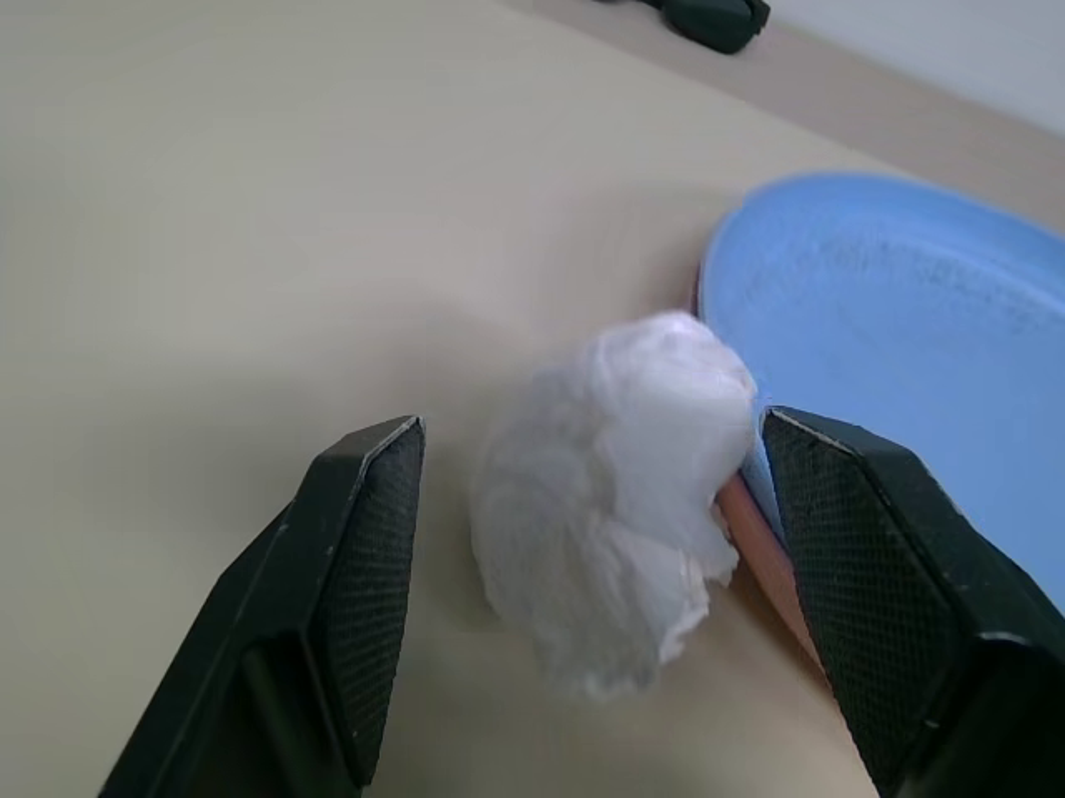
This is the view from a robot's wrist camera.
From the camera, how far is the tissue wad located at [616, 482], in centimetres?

about 9.3 cm

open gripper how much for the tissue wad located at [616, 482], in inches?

about 1.6 in

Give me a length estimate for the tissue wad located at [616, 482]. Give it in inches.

about 2.2 in

